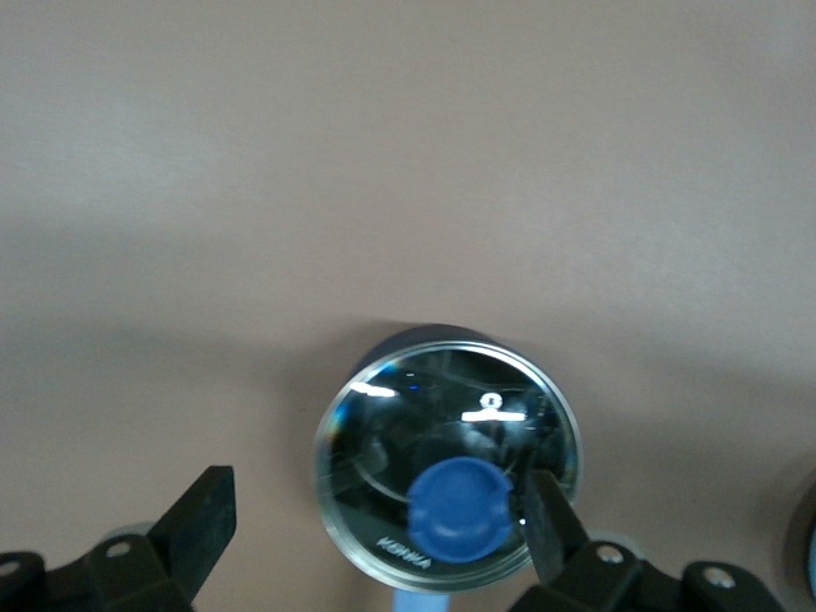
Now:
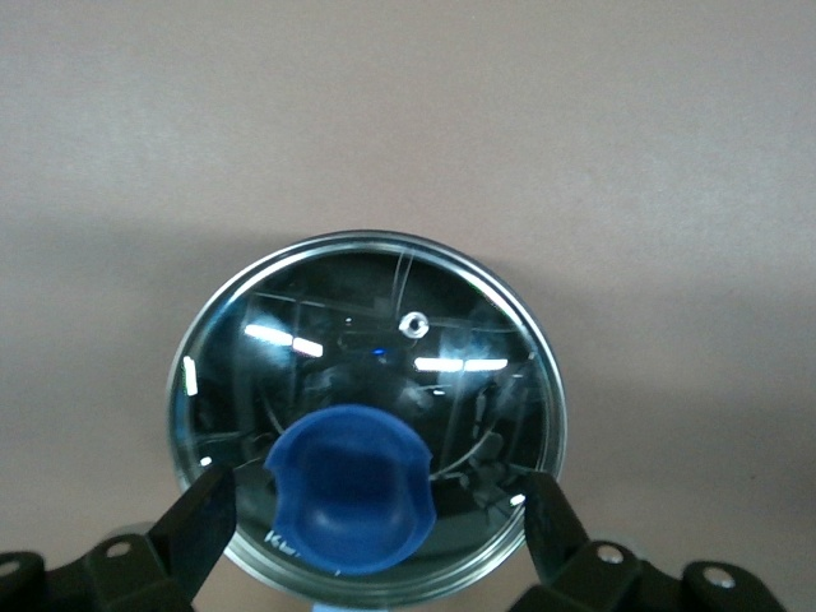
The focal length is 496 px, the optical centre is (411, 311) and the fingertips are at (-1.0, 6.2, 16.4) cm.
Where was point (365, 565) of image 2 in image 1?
[467, 556]
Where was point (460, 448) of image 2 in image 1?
[520, 480]
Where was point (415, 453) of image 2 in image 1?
[501, 487]
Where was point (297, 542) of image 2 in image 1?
[427, 542]
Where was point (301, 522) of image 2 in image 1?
[428, 530]
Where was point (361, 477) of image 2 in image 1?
[466, 502]
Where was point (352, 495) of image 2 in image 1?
[459, 513]
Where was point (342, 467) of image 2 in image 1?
[455, 496]
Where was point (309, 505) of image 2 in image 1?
[432, 520]
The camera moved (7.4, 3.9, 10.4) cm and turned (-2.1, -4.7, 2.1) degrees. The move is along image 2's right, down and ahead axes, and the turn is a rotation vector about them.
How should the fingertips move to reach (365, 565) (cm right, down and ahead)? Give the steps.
In image 1: (467, 556)
Lens distortion: small
With the camera's turn undone = (467, 556) rotated by (2.1, 4.7, -2.1) degrees = (516, 534)
Parallax in x = 516 - 365 = 151 px
Pixels from centre = 516 - 411 = 105 px
Depth = (focal length * move right - pixels from centre * move ahead) / parallax = (496 * 7.4 - 105 * 10.4) / 151 = (3670.4 - 1092) / 151 = 2578.4 / 151 = 17.1 cm
Right of the camera = (x - centre x) * depth / focal length = (365 - 411) * 17.1 / 496 = -1.6 cm
Down from the camera = (y - centre y) * depth / focal length = (565 - 311) * 17.1 / 496 = 8.8 cm
From the fingertips = (right, down, depth) - fingertips = (-1.6, 8.8, 17.1) - (-1.0, 6.2, 16.4) = (-0.6, 2.6, 0.7) cm
Is that point where the fingertips would close? no
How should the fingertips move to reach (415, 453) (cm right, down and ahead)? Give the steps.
In image 1: (501, 487)
Lens distortion: small
With the camera's turn undone = (501, 487) rotated by (2.1, 4.7, -2.1) degrees = (549, 466)
Parallax in x = 549 - 415 = 134 px
Pixels from centre = 549 - 411 = 138 px
Depth = (focal length * move right - pixels from centre * move ahead) / parallax = (496 * 7.4 - 138 * 10.4) / 134 = (3670.4 - 1435.2) / 134 = 2235.2 / 134 = 16.7 cm
Right of the camera = (x - centre x) * depth / focal length = (415 - 411) * 16.7 / 496 = 0.1 cm
Down from the camera = (y - centre y) * depth / focal length = (453 - 311) * 16.7 / 496 = 4.8 cm
From the fingertips = (right, down, depth) - fingertips = (0.1, 4.8, 16.7) - (-1.0, 6.2, 16.4) = (1.1, -1.4, 0.3) cm
Is that point where the fingertips would close? maybe
